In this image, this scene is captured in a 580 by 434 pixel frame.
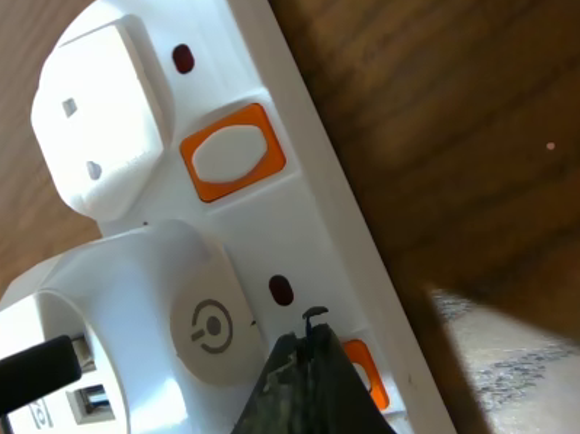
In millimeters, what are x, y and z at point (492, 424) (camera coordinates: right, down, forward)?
(45, 47, 107)

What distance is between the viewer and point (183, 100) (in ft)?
0.34

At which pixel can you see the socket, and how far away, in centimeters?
(140, 102), 10.4 centimeters

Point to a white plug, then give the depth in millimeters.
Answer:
(101, 119), 114 millimeters

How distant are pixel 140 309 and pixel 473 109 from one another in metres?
0.07

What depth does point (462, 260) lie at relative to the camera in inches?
4.04

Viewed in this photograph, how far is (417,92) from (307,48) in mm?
29

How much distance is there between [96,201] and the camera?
0.406 feet

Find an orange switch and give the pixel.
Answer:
(364,375)

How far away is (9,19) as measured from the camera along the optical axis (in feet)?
0.58

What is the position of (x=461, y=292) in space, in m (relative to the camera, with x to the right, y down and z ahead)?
(0.038, 0.017, 0.104)

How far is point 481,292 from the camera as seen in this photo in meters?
0.10

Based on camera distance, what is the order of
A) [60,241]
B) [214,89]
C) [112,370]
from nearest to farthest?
[112,370] < [214,89] < [60,241]

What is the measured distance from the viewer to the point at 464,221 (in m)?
0.10

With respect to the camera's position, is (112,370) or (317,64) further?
(317,64)

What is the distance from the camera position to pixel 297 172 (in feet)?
0.33

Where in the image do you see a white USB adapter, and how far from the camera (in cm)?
(140, 340), 7.8 cm

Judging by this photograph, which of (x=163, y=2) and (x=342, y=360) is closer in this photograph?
(x=342, y=360)

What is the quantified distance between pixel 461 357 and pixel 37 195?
0.17m

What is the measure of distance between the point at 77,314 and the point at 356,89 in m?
0.07

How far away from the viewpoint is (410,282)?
111mm
